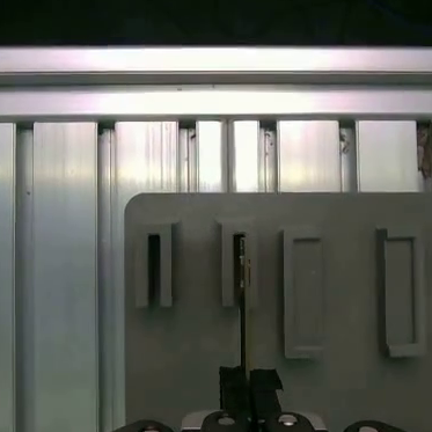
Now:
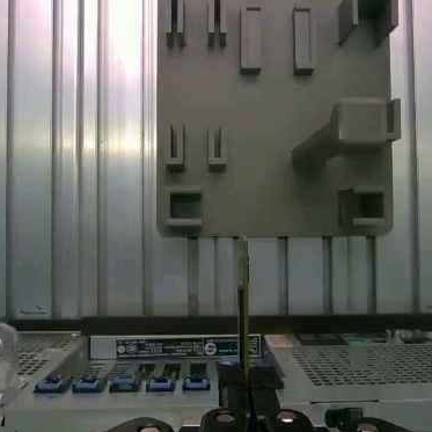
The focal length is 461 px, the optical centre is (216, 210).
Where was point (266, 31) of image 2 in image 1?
[329, 271]
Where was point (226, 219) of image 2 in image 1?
out of view
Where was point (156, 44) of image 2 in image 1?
[124, 291]
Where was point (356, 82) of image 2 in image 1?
out of view
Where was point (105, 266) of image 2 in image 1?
out of view
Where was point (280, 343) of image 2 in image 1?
out of view
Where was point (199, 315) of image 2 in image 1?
out of view
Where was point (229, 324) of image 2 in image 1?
out of view
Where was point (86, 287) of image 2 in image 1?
out of view
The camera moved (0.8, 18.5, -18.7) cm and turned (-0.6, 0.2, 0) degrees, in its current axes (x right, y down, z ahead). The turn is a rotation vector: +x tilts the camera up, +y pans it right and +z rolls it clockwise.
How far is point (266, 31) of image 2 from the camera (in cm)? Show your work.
Same point in image 1: (329, 271)
Lens distortion: small
Without the rotation = (329, 271) rotated by (0.6, -0.2, 0) degrees = (327, 266)
Shift in y = 266 - 31 = 235 px
Pixels from centre = 266 - 210 = 56 px
Depth = (focal length * move down - pixels from centre * move ahead) / shift = (461 * 18.5 - 56 * (-18.7)) / 235 = (8528.5 - (-1047.2)) / 235 = 9575.7 / 235 = 40.7 cm
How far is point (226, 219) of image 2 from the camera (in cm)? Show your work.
Same point in image 1: out of view, so can't triangulate
Depth: about 40.0 cm
